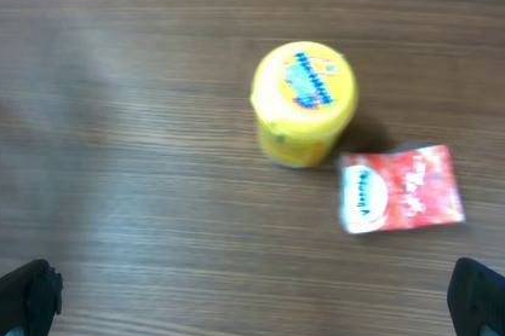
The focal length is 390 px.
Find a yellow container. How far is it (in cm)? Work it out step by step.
Pixel: (305, 92)
Opposite edges: (253, 105), (356, 105)
Span in pixels = 356 - 253 = 103 px
Real span ≈ 5.6 cm
Depth = focal length * real span / span in pixels = 390 * 5.6 / 103 = 21.2 cm
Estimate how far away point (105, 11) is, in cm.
34.0
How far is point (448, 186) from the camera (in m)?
0.252
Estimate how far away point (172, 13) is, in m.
0.336
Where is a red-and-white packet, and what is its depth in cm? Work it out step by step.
Pixel: (400, 185)
Opposite edges: (342, 194), (455, 184)
Span in pixels = sqrt((455 - 342)^2 + (194 - 184)^2) = 113 px
Real span ≈ 7.3 cm
Depth = focal length * real span / span in pixels = 390 * 7.3 / 113 = 25.2 cm
